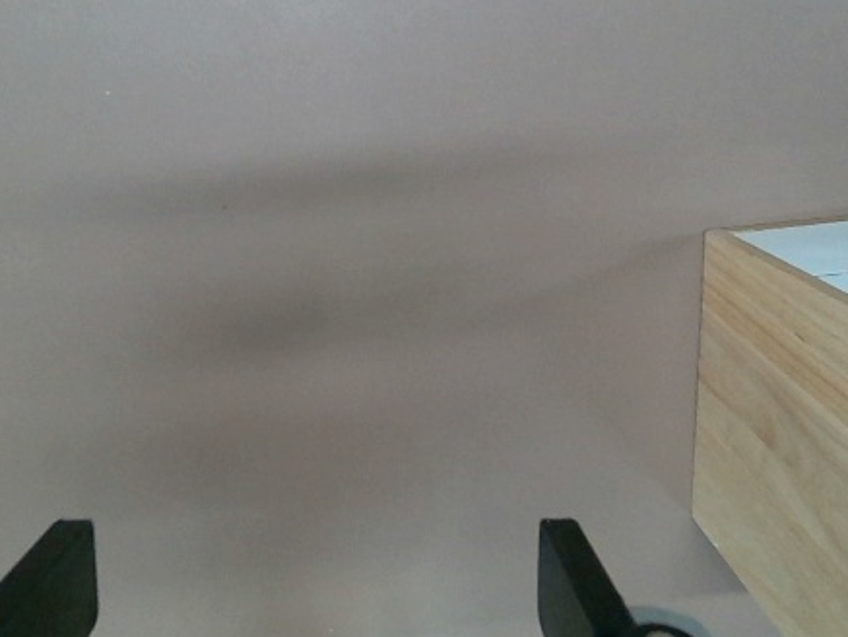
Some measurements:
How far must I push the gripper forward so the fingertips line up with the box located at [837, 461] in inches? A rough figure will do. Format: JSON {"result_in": 10}
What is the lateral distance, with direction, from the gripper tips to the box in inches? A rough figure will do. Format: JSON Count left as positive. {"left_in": -11}
